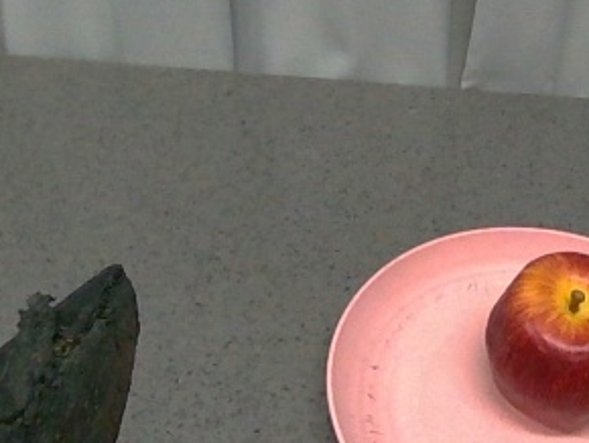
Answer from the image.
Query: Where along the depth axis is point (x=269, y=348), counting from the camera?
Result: About 473 mm.
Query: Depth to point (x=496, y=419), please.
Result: The depth is 421 mm.
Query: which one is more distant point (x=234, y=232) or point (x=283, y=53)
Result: Point (x=283, y=53) is further.
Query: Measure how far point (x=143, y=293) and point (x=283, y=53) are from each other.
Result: Roughly 293 mm in a straight line.
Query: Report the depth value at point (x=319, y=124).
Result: Estimated at 658 mm.
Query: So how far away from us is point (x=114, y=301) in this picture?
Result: I'd say 95 mm.
